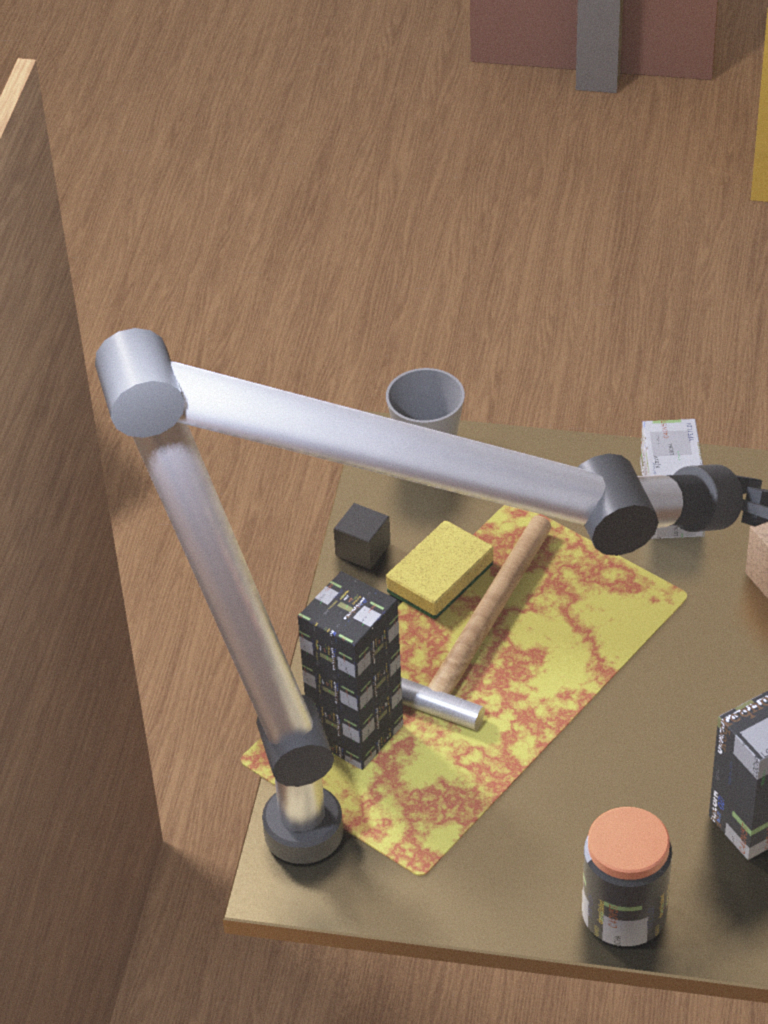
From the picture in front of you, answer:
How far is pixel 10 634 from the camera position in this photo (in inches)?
112.63

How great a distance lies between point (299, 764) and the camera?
2.444m

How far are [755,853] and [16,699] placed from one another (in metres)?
0.890

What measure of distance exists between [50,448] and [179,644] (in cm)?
111.2

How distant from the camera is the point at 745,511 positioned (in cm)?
231.7

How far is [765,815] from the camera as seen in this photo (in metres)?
2.501

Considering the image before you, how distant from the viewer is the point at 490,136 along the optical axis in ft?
16.064

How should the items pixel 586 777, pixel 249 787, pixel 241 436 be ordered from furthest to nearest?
pixel 249 787
pixel 586 777
pixel 241 436

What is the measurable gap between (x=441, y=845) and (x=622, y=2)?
8.857 feet

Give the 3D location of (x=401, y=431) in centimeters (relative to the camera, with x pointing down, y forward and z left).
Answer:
(-6.8, 214.5, -1.5)

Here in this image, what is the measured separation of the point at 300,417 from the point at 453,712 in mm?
634

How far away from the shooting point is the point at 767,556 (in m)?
2.745

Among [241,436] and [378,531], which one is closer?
[241,436]

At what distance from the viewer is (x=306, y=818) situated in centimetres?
252.4

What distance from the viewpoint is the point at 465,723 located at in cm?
265.4

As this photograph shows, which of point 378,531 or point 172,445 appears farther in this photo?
point 378,531

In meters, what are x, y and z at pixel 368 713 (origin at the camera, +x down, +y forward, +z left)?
(0.207, 2.585, 0.016)
